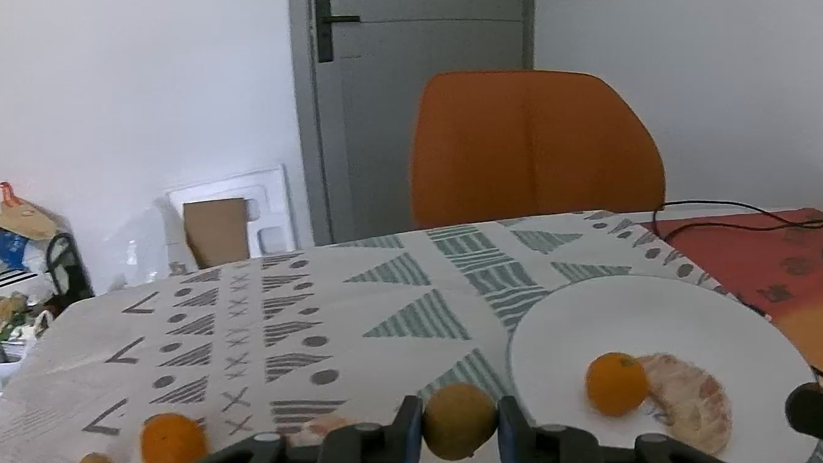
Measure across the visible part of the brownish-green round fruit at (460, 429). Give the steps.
Physical span ~ 2.4 cm
Edge pixels: (460, 383), (460, 460)
Span in pixels = 460 - 383 = 77 px
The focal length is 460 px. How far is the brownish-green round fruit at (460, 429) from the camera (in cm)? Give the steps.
Distance from the camera = focal length * physical span / span in pixels = 460 * 2.4 / 77 = 14.3 cm
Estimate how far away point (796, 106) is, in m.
0.66
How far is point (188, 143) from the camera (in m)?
1.33
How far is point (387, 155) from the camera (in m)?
1.60
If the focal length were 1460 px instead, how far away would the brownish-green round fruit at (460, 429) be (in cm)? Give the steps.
Distance from the camera = focal length * physical span / span in pixels = 1460 * 2.4 / 77 = 45.5 cm
